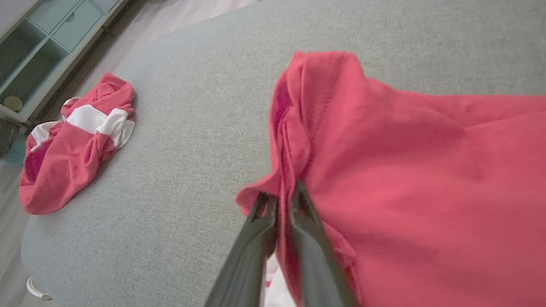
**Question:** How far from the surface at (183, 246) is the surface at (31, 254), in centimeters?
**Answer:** approx. 31.4 centimeters

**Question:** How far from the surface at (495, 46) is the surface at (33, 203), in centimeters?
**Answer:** approx. 51.1 centimeters

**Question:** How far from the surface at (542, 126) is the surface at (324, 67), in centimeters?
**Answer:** approx. 11.4 centimeters

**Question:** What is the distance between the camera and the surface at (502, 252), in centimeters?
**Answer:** approx. 9.3 centimeters

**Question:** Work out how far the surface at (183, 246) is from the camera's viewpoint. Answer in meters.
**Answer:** approx. 0.202 meters

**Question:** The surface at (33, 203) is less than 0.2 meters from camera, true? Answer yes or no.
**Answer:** no

